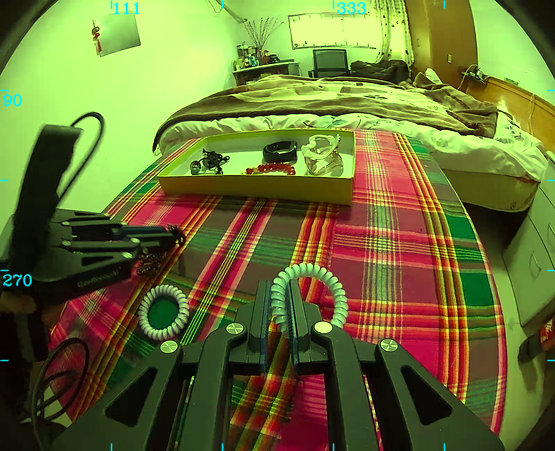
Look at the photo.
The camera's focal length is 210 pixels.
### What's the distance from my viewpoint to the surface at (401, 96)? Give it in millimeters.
Depth: 933 mm.

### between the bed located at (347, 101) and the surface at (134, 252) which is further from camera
Probably the bed located at (347, 101).

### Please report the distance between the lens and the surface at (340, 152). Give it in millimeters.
The surface at (340, 152) sits about 307 mm away.

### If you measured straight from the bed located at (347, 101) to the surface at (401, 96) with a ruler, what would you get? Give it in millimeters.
roughly 533 mm

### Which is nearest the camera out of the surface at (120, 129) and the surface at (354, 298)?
The closer one is the surface at (354, 298).

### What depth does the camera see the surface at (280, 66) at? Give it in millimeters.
About 2020 mm from the camera.

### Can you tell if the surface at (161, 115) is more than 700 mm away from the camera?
yes

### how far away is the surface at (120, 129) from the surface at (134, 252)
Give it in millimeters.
~1524 mm

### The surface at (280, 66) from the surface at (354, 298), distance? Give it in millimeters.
~2798 mm

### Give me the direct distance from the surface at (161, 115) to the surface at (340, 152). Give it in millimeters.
Approximately 1705 mm.

